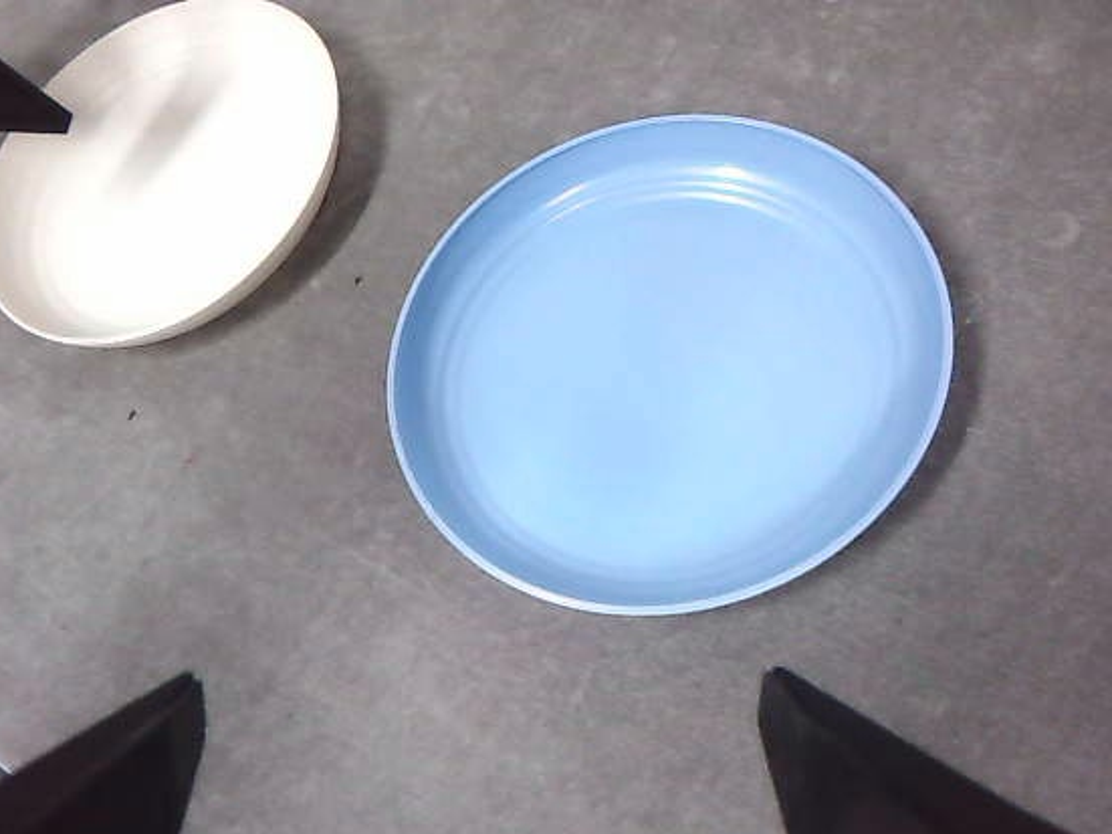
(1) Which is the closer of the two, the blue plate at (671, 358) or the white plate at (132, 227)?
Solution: The blue plate
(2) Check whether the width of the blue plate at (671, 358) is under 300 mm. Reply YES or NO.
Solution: YES
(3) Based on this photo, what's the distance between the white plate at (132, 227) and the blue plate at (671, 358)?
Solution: 11.1 in
